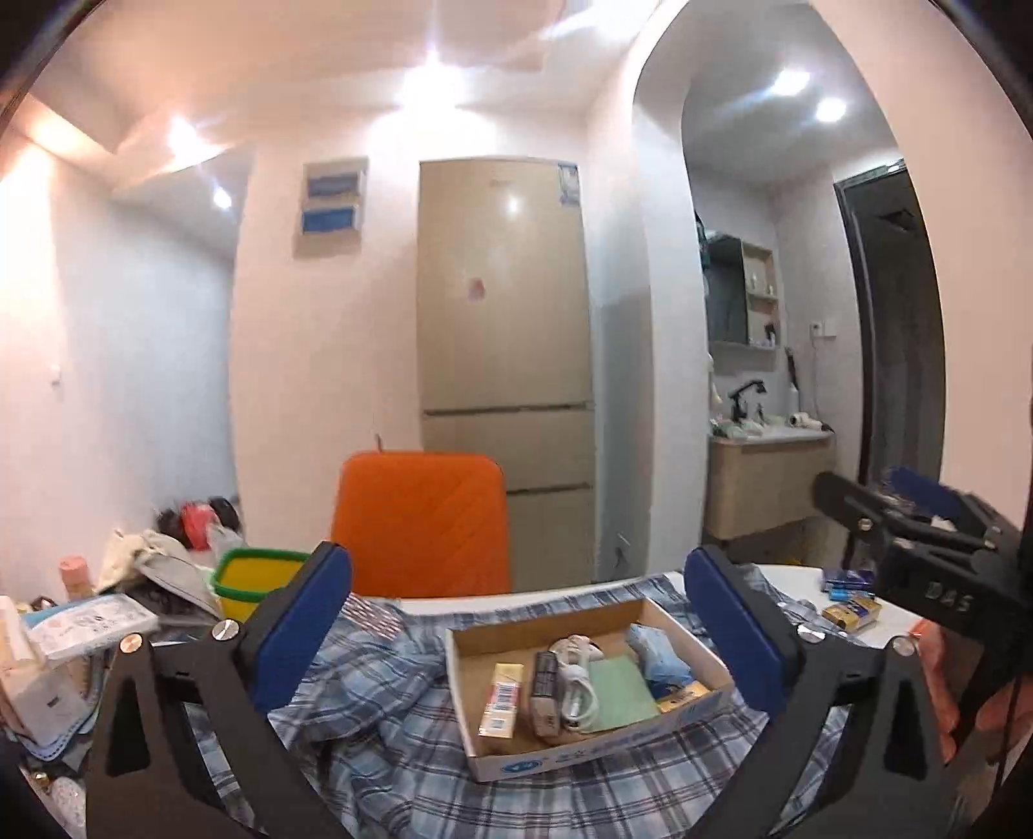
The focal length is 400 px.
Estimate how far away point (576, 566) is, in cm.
121.2
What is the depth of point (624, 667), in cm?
32.0
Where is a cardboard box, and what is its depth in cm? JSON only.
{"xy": [475, 650], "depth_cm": 38.3}
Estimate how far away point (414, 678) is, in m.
0.323
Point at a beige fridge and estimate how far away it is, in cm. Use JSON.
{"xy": [503, 339], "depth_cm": 110.2}
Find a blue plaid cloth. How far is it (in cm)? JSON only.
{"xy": [371, 729], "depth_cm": 24.2}
